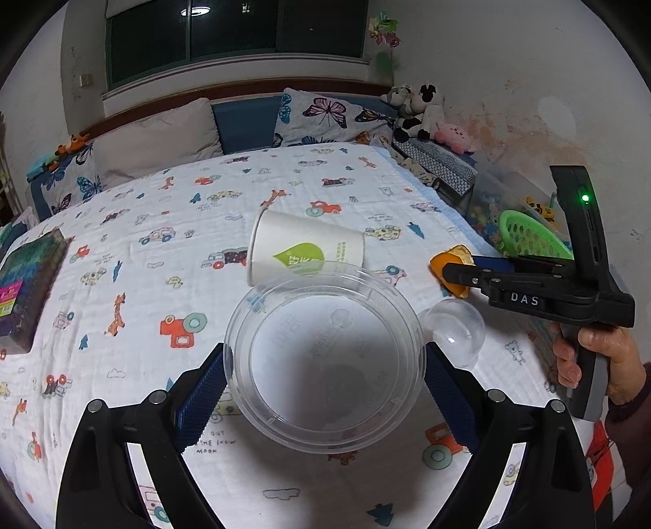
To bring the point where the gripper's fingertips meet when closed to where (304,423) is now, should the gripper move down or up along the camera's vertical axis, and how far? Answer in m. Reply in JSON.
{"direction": "down", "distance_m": 0.031}

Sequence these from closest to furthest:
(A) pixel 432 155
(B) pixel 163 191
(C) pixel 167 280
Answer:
(C) pixel 167 280 < (B) pixel 163 191 < (A) pixel 432 155

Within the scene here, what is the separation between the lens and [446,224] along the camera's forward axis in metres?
0.316

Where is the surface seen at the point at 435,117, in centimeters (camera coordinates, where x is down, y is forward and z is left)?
(-81.6, 100.1, -56.5)

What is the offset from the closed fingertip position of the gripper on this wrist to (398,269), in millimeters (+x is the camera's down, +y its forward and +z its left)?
(-42, 118, -76)

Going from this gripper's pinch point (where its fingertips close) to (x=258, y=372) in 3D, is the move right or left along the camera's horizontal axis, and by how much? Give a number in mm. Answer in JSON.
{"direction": "left", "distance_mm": 30}

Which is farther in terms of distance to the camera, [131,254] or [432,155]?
[432,155]

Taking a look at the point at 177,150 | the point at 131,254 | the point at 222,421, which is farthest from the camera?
the point at 177,150

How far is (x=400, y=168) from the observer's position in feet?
1.454

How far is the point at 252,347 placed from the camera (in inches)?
4.28

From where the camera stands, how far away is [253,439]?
134 mm

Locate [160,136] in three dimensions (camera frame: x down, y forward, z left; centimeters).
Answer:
(-58.6, 75.7, 68.3)

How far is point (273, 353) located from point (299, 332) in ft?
0.050

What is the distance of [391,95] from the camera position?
1.097 metres

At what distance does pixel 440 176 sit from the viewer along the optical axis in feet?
3.245

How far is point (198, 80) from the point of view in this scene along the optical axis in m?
1.175

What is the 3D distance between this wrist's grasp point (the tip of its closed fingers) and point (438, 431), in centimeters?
11.1

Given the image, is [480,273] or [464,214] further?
[464,214]

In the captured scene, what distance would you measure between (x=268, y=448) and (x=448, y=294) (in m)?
0.210

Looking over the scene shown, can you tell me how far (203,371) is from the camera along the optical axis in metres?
0.086

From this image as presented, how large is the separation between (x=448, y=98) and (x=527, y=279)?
141.5 cm

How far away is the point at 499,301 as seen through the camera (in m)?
0.144

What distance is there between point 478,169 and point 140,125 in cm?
137.6

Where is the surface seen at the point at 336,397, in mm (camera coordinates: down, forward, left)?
(54, 102, -5)

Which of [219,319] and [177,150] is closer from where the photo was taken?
[219,319]

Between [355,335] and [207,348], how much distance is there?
0.127m

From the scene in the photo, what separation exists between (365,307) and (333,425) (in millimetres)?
58
